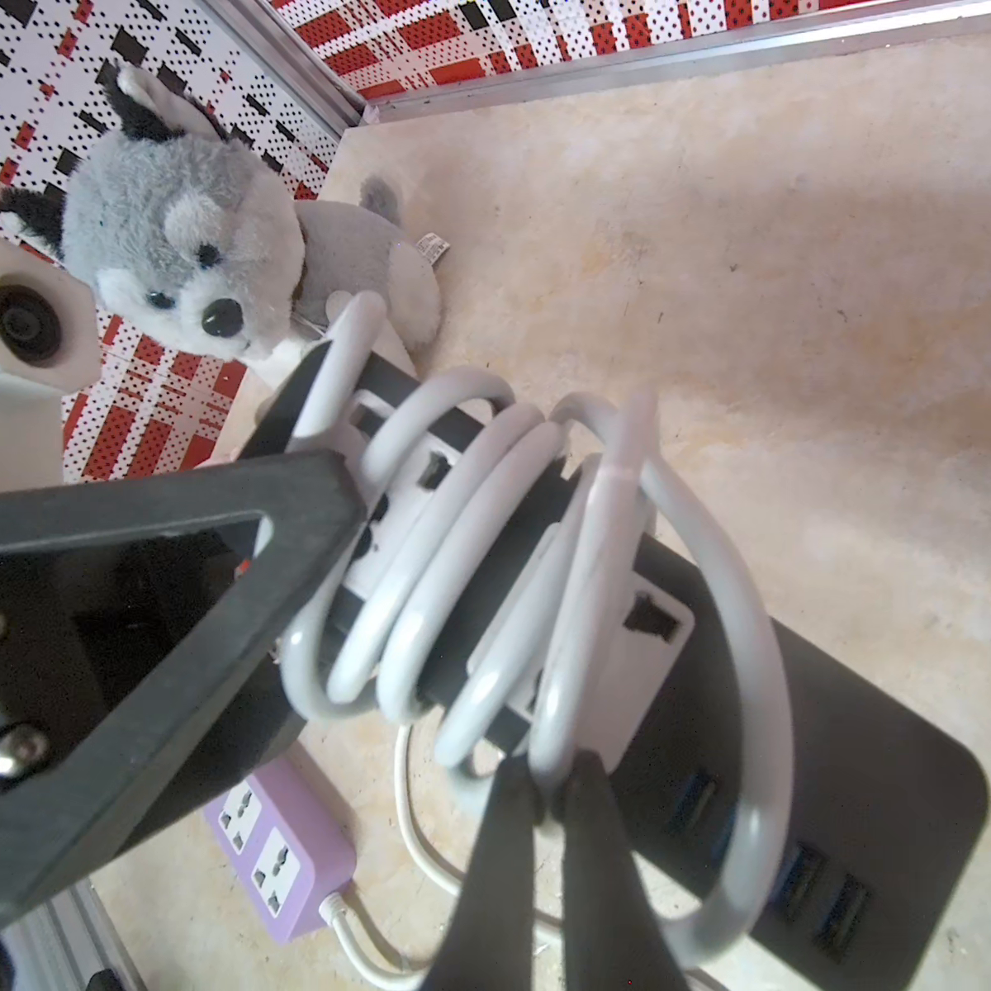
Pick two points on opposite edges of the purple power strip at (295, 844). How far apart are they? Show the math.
Physical span ≈ 6.8 cm
Edge pixels: (239, 879), (335, 820)
Span in pixels = sqrt((335 - 239)^2 + (879 - 820)^2) = 113 px
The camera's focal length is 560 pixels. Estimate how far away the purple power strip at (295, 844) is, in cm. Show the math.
Distance from the camera = focal length * physical span / span in pixels = 560 * 6.8 / 113 = 33.7 cm
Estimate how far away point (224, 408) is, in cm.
62.2
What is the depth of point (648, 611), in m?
0.11
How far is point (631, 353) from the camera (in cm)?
34.5
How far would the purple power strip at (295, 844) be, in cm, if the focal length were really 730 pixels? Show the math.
Distance from the camera = focal length * physical span / span in pixels = 730 * 6.8 / 113 = 43.9 cm
